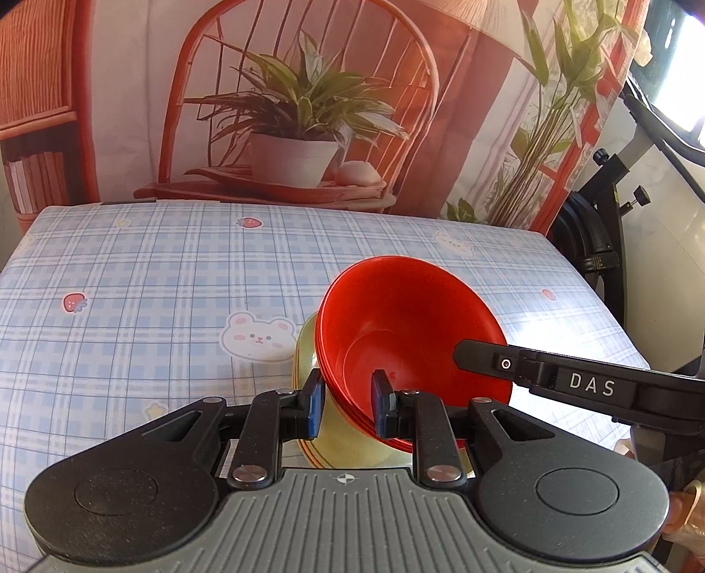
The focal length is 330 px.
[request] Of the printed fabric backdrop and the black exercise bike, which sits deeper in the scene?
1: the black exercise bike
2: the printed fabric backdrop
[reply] 1
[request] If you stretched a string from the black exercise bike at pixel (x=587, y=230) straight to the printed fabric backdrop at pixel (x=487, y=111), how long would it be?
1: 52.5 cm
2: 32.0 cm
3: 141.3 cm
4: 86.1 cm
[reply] 1
